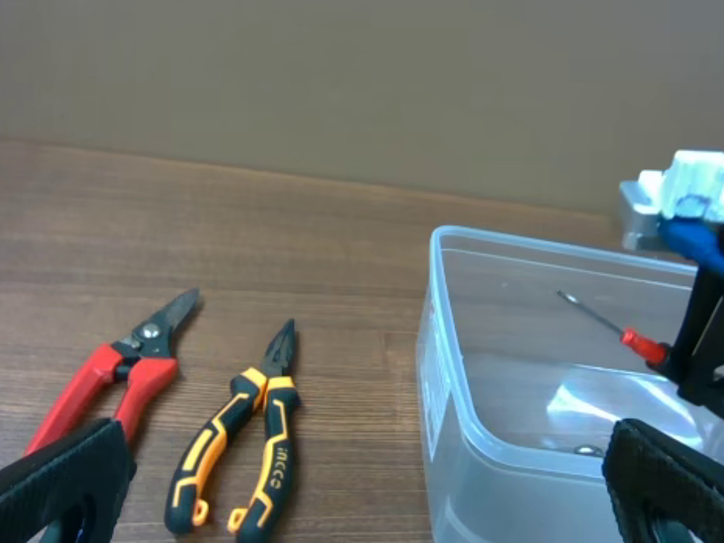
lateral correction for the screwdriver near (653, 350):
right
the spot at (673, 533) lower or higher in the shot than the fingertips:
lower
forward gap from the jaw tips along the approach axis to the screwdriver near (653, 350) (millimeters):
147
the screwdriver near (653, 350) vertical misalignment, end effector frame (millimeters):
85 down
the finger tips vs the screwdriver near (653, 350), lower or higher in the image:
lower
